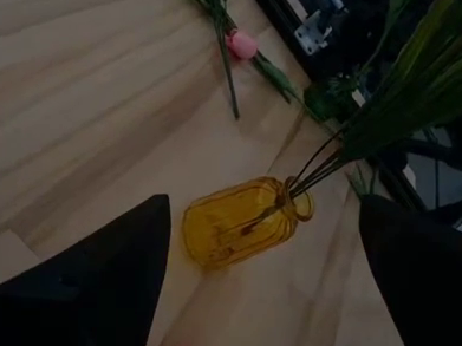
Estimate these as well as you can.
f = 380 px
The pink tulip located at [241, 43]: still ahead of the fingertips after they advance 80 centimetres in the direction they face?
No
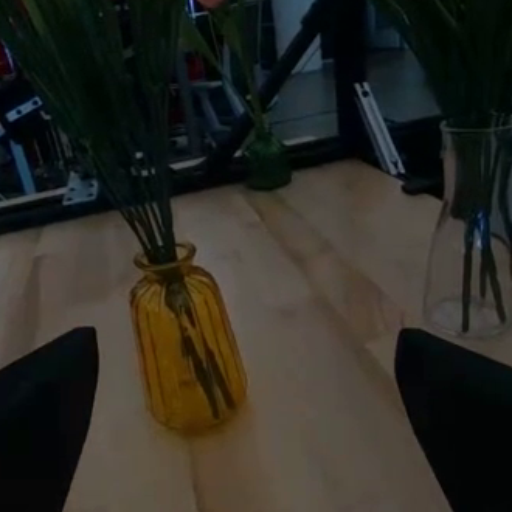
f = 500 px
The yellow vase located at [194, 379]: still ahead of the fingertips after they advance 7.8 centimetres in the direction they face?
Yes
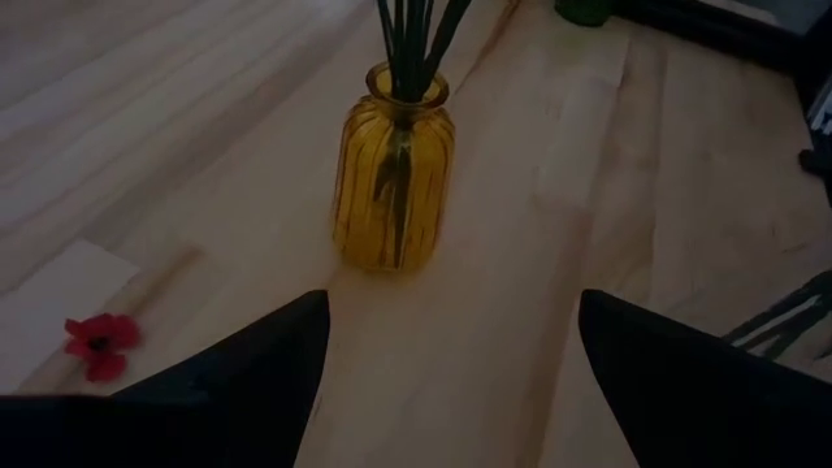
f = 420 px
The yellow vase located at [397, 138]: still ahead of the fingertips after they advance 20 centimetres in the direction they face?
No
